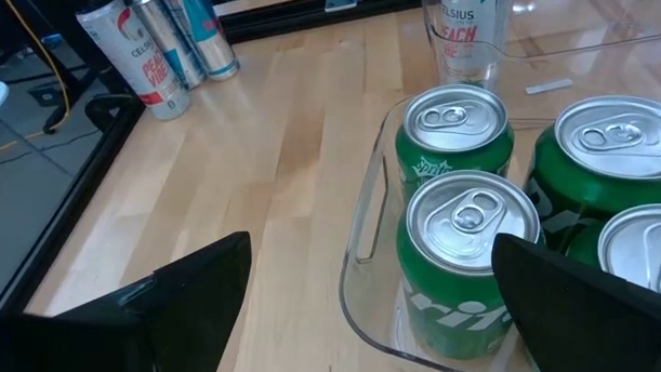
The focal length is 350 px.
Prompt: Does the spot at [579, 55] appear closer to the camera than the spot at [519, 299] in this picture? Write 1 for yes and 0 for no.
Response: 0

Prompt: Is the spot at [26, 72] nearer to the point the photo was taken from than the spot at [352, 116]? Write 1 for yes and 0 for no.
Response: 0

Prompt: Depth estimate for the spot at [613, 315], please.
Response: From where the picture was taken, the spot at [613, 315] is about 6.4 centimetres away.

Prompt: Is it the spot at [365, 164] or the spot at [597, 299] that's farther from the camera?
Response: Depth comparison of the spot at [365, 164] and the spot at [597, 299]: the farther is the spot at [365, 164].

